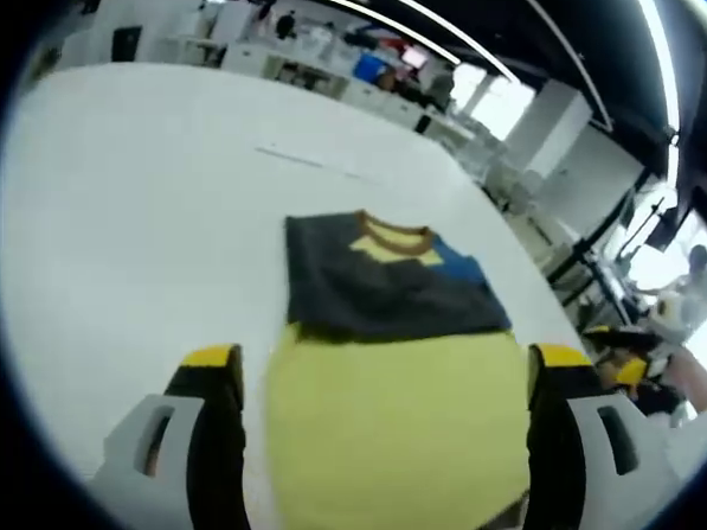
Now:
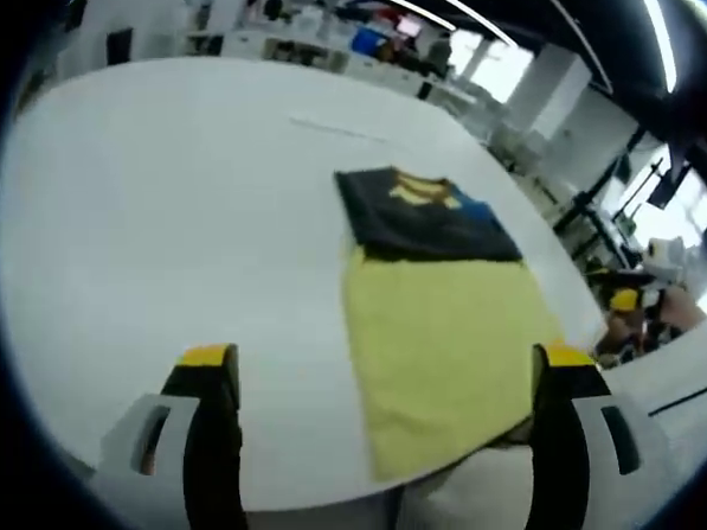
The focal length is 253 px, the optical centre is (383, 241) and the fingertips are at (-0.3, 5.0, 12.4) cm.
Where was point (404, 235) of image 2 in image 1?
[358, 307]
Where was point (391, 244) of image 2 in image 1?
[334, 323]
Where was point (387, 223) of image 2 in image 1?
[337, 290]
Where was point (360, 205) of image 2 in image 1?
[304, 266]
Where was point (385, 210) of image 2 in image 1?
[338, 272]
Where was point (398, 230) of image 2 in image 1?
[351, 300]
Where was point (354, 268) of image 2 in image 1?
[282, 351]
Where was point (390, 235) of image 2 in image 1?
[337, 308]
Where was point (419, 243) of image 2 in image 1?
[378, 318]
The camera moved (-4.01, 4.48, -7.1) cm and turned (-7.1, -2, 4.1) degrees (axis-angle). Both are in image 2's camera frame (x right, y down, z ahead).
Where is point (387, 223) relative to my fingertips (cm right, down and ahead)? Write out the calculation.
In image 1: (337, 290)
Lens distortion: small
Corrected for the turn = (337, 290) rotated by (7.1, 2, -4.1) degrees = (349, 261)
Parallax in x = 349 - 387 = -38 px
Pixels from centre = 349 - 383 = -34 px
Depth = (focal length * move right - pixels from centre * move ahead) / parallax = (253 * (-4.01) - (-34) * (-7.1)) / (-38) = (-1014.53 - 241.4) / (-38) = -1255.93 / (-38) = 33.1 cm
Right of the camera = (x - centre x) * depth / focal length = (387 - 383) * 33.1 / 253 = 0.5 cm
Down from the camera = (y - centre y) * depth / focal length = (223 - 241) * 33.1 / 253 = -2.4 cm
From the fingertips = (right, down, depth) - fingertips = (0.5, -2.4, 33.1) - (-0.3, 5.0, 12.4) = (0.8, -7.4, 20.7) cm
Is that point where the fingertips would close? no
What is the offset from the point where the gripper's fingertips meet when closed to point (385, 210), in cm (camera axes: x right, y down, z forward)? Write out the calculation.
In image 1: (338, 272)
Lens distortion: small
Corrected for the turn = (338, 272) rotated by (7.1, 2, -4.1) degrees = (349, 243)
Parallax in x = 349 - 385 = -36 px
Pixels from centre = 349 - 383 = -34 px
Depth = (focal length * move right - pixels from centre * move ahead) / parallax = (253 * (-4.01) - (-34) * (-7.1)) / (-36) = (-1014.53 - 241.4) / (-36) = -1255.93 / (-36) = 34.9 cm
Right of the camera = (x - centre x) * depth / focal length = (385 - 383) * 34.9 / 253 = 0.3 cm
Down from the camera = (y - centre y) * depth / focal length = (210 - 241) * 34.9 / 253 = -4.3 cm
From the fingertips = (right, down, depth) - fingertips = (0.3, -4.3, 34.9) - (-0.3, 5.0, 12.4) = (0.6, -9.3, 22.5) cm
Is that point where the fingertips would close? no
